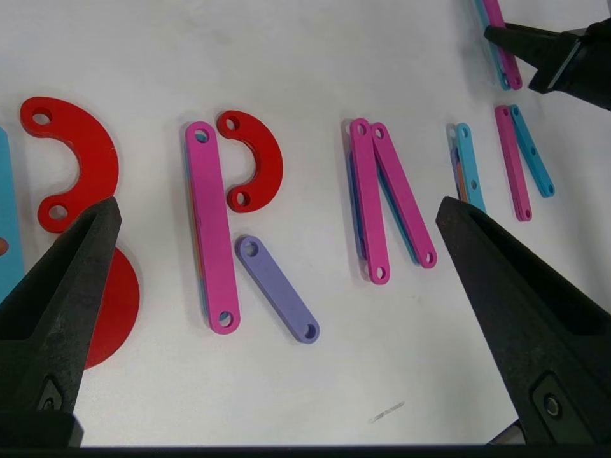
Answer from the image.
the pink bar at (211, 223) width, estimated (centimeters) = 2.1
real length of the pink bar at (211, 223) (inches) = 5.1
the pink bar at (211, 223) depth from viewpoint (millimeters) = 252
